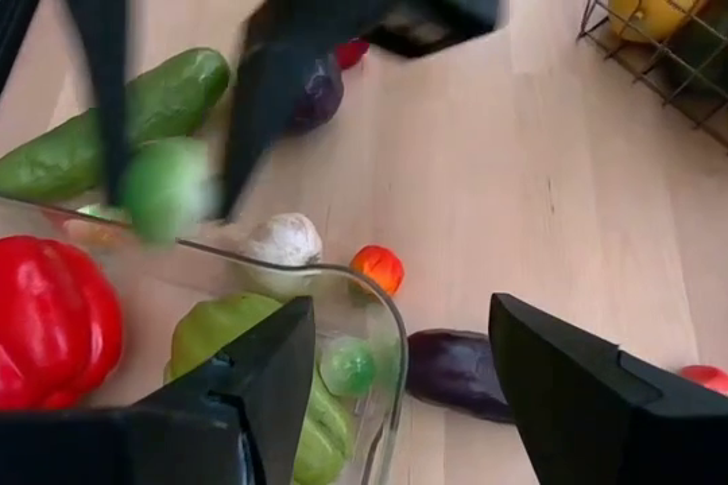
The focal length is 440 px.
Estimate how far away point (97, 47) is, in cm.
10.3
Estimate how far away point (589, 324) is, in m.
0.253
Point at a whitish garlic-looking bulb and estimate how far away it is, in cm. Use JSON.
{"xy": [281, 243], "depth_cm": 23.3}
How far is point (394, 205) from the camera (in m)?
0.283
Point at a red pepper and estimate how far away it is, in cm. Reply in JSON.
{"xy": [19, 321], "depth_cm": 19.6}
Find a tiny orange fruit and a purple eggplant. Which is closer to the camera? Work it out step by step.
Tiny orange fruit: at (378, 268), depth ≈ 24.0 cm
Purple eggplant: at (456, 372), depth ≈ 21.1 cm
Depths: 21.1 < 24.0
Closer: purple eggplant
